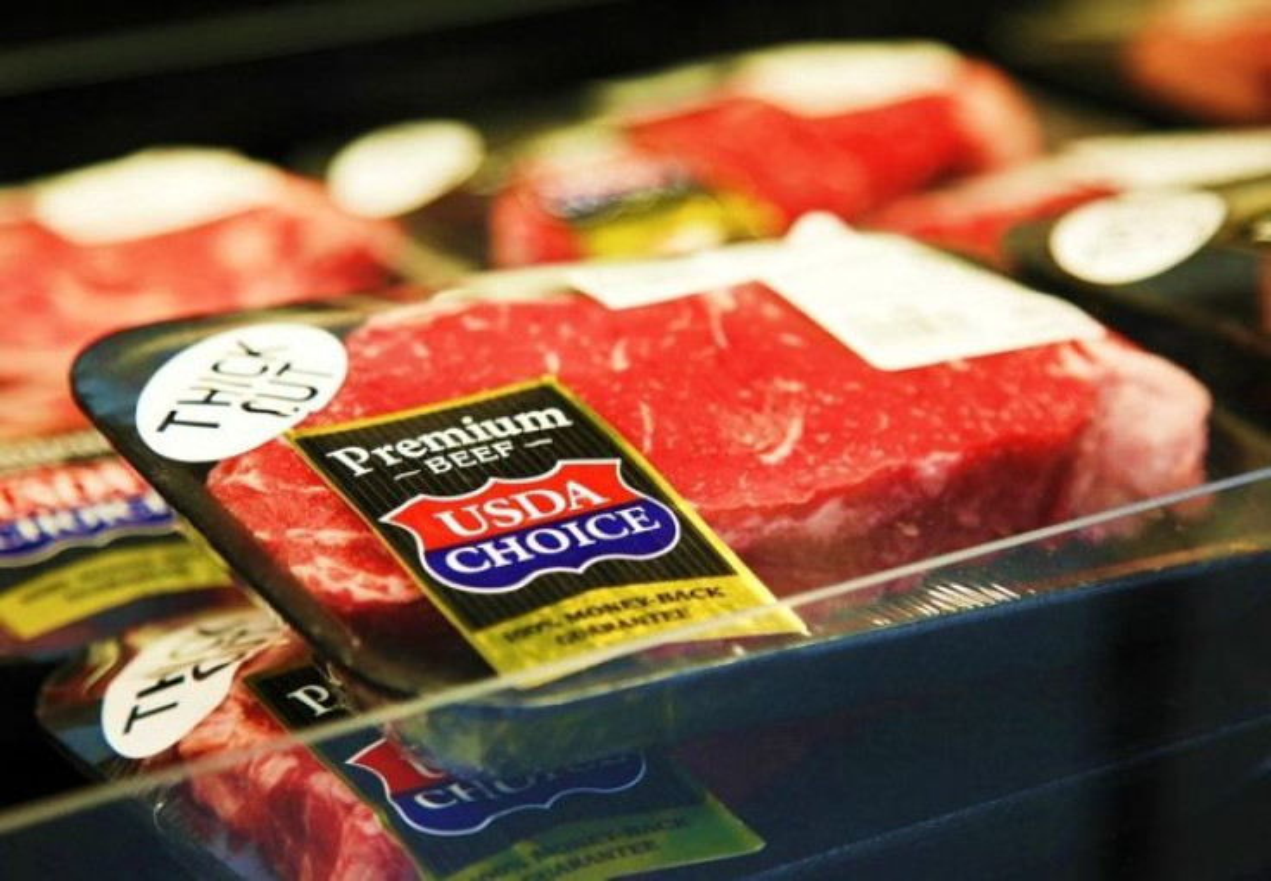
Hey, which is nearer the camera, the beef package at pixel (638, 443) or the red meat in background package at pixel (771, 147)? the beef package
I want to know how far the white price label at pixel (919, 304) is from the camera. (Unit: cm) around 58.6 centimeters
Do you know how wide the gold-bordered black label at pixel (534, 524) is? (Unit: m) around 0.049 meters
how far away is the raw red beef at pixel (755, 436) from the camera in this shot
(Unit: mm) around 545 millimeters
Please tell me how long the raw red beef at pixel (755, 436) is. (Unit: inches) around 7.7 inches
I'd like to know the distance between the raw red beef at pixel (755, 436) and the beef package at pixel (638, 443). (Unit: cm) around 2.5 centimeters
